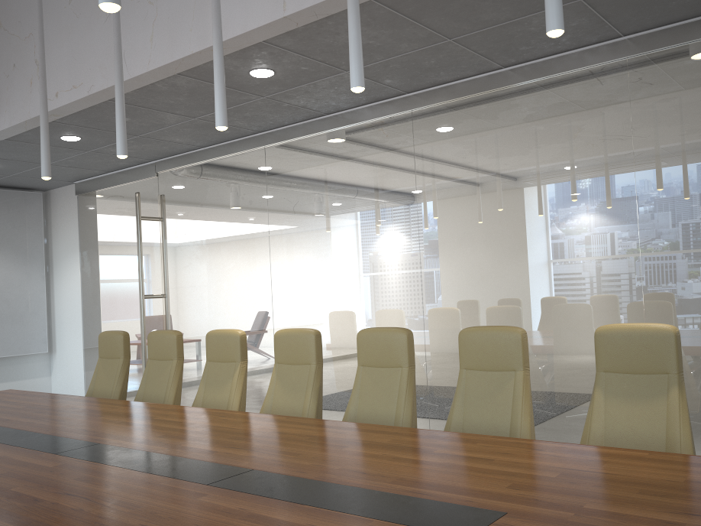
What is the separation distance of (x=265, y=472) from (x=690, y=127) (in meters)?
3.97

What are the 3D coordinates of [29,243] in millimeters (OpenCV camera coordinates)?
(-4877, -295, 10401)

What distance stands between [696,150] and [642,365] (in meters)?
2.18

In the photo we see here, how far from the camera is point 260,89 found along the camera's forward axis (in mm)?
6077

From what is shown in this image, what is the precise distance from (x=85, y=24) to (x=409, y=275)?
3677 mm

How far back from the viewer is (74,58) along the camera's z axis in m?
6.13

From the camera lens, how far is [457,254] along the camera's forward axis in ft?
20.2

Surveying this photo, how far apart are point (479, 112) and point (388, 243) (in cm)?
151

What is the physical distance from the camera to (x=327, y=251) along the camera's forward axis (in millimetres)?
7124

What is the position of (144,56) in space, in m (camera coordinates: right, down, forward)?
(-1.65, -1.65, 5.47)

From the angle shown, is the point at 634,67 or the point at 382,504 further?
the point at 634,67

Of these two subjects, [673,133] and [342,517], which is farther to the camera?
[673,133]

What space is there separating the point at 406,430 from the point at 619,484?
135cm

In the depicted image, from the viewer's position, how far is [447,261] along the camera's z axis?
6.21m

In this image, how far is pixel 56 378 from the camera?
1064 centimetres

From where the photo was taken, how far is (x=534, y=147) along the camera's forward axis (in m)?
5.68

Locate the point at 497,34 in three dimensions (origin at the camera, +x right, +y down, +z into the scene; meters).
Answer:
(1.09, -1.70, 5.03)

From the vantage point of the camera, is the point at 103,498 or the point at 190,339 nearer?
the point at 103,498

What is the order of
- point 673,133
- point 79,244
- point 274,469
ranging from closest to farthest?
point 274,469 < point 673,133 < point 79,244

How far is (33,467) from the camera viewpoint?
129 inches

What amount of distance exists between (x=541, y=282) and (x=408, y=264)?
1339 mm

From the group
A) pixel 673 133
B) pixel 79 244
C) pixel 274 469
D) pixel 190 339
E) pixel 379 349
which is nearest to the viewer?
pixel 274 469

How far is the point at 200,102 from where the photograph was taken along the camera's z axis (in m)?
6.41
